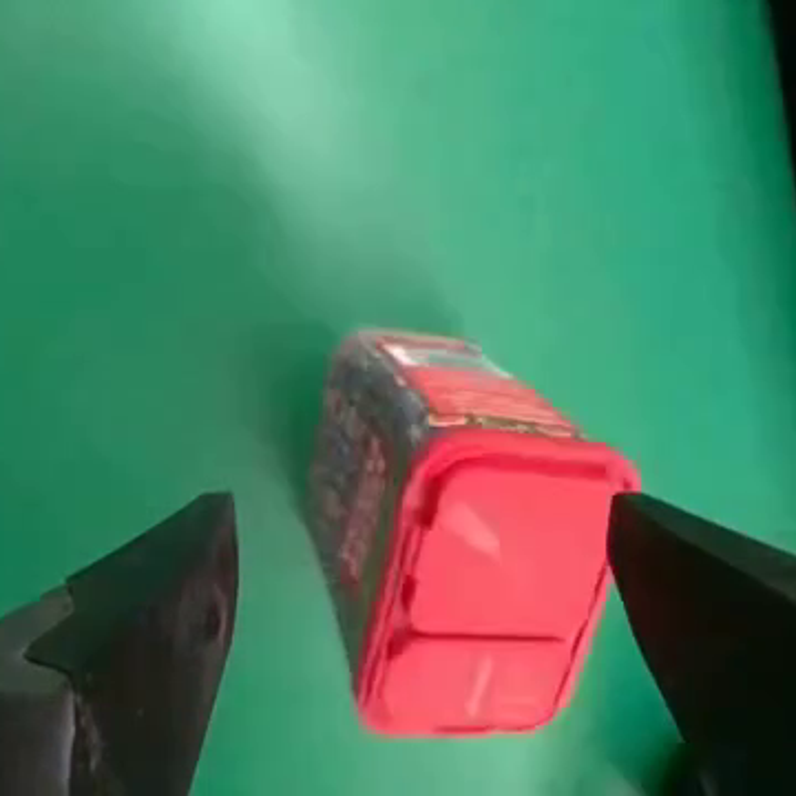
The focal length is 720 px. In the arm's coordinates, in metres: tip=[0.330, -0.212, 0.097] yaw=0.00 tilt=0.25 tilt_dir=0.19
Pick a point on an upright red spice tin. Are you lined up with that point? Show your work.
Upright red spice tin: pixel (458, 525)
Where the gripper would land: (397, 469)
Error right in the picture ≈ 0.008 m
Error up in the picture ≈ -0.007 m
Picture right, in the arm's axes = (cos(yaw), sin(yaw)) = (cos(0.00), sin(0.00)) = (1.000, 0.000)
Picture up, in the arm's axes = (-sin(yaw), cos(yaw)) = (0.000, 1.000)
Move = error right * picture right + error up * picture up = 0.008 * (1.000, 0.000) + (-0.007) * (0.000, 1.000) = (0.008, -0.007) m
Goal = tip + move = (0.330, -0.212) + (0.008, -0.007) = (0.338, -0.219) m
Distance to move = sqrt(0.008^2 + (-0.007)^2) = 0.011 m
Lined up (within 0.02 m)? 0.011 < 0.02, so yes
